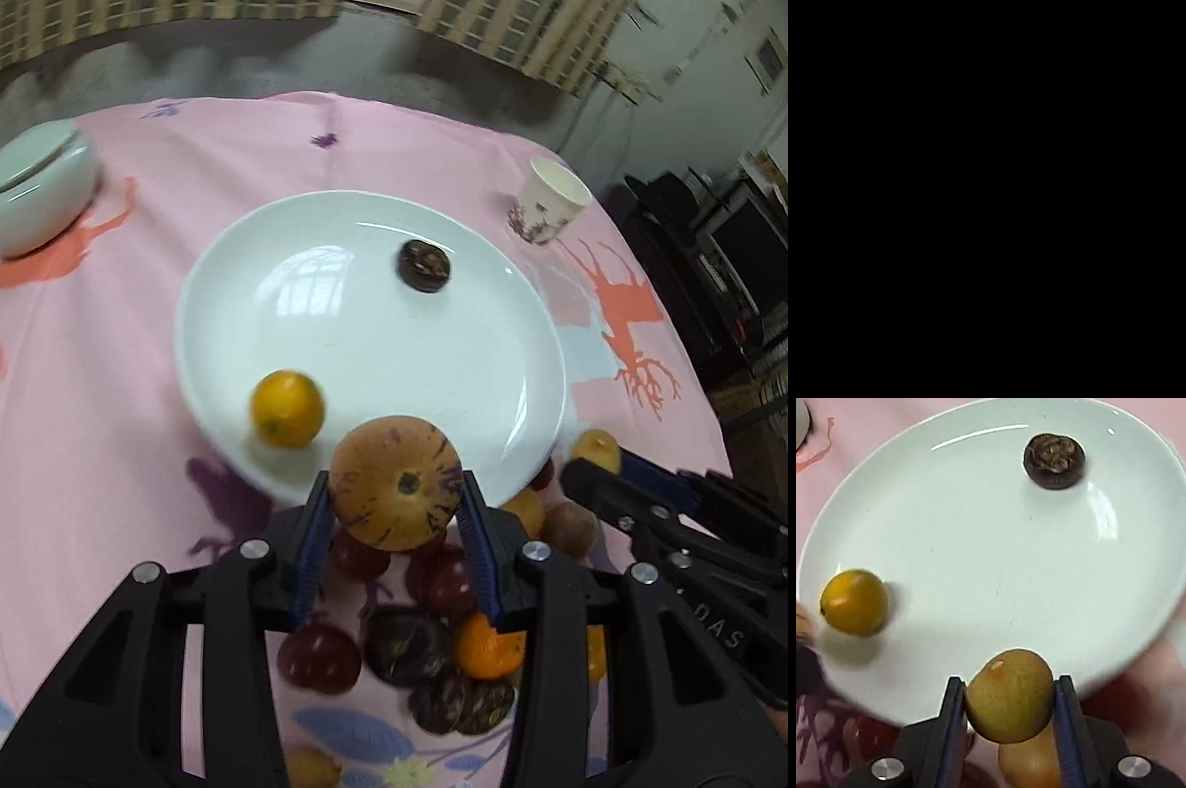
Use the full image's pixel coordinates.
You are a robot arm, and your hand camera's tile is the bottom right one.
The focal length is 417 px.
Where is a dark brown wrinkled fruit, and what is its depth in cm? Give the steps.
Pixel: (1054, 459)
Edges: (1023, 457), (1084, 467)
Apparent span = √((1084 - 1023)² + (467 - 457)²) = 62 px
True span ≈ 4.1 cm
Depth = focal length × true span / apparent span = 417 × 4.1 / 62 = 27.6 cm
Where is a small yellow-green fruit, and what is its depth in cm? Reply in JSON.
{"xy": [1008, 695], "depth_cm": 10.8}
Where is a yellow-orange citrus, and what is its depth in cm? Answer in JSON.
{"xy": [854, 600], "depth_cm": 22.5}
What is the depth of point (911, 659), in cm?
23.3
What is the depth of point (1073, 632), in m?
0.22
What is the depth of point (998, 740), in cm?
11.0
